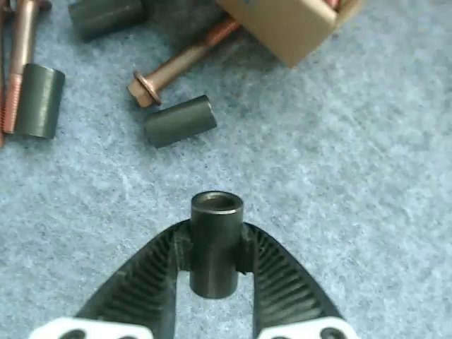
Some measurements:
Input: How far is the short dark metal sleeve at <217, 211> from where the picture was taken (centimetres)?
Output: 10.3cm, roughly.
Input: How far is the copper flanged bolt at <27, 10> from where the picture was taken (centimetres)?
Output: 15.4cm, roughly.
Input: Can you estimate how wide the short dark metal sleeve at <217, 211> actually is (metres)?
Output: 0.016m wide.
